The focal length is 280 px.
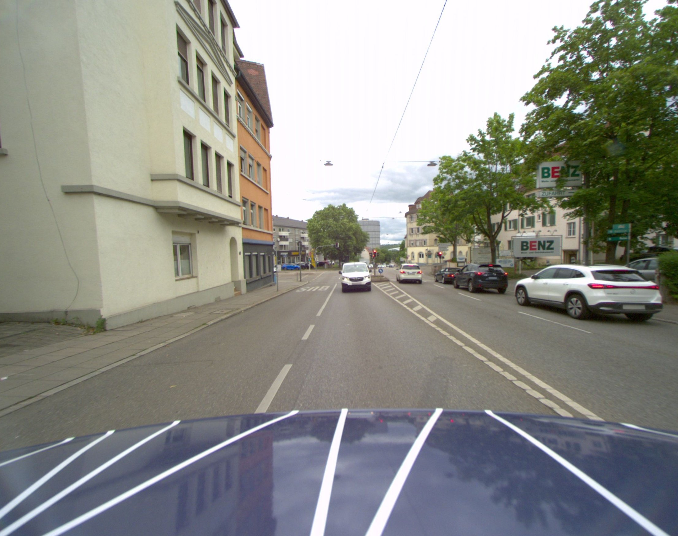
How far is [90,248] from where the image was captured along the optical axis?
7242mm

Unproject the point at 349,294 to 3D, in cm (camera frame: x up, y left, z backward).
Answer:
(-154, -65, -1636)

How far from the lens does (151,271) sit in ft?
30.4

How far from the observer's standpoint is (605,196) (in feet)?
41.2

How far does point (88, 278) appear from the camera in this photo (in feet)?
23.9

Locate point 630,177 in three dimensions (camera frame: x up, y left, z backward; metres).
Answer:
(4.30, -13.85, -12.98)

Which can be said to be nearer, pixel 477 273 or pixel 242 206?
pixel 477 273

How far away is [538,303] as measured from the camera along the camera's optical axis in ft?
31.7

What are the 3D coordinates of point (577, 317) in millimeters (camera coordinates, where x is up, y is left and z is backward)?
(-1422, -6895, -7930)

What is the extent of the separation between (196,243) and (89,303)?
202 inches

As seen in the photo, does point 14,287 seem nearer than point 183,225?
Yes

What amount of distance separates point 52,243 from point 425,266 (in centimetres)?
5506

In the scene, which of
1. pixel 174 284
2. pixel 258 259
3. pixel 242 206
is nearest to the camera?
pixel 174 284

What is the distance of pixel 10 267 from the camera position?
289 inches

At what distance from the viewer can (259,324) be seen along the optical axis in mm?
8881

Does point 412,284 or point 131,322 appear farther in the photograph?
point 412,284

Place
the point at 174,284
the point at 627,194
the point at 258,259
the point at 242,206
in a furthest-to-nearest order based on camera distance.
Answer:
the point at 258,259, the point at 242,206, the point at 627,194, the point at 174,284

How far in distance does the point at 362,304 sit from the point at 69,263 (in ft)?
30.5

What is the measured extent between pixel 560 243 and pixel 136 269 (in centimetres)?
3344

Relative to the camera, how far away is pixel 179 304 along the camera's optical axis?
1055cm

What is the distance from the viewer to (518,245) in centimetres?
2709

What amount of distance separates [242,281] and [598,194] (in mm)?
18266

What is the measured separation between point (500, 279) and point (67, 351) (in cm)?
1645
